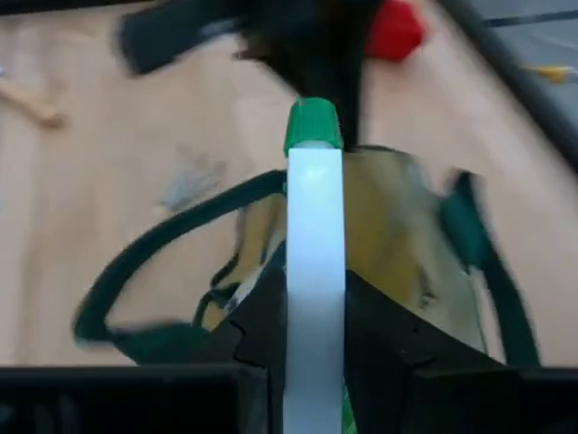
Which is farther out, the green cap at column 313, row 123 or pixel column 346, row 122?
Pixel column 346, row 122.
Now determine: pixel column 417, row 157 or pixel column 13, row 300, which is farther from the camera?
Pixel column 417, row 157.
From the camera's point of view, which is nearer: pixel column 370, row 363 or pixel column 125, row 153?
Pixel column 370, row 363.
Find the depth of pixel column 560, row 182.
~381 mm.
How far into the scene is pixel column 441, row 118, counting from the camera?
~419 mm.
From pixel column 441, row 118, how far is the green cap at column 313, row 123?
~351 mm.
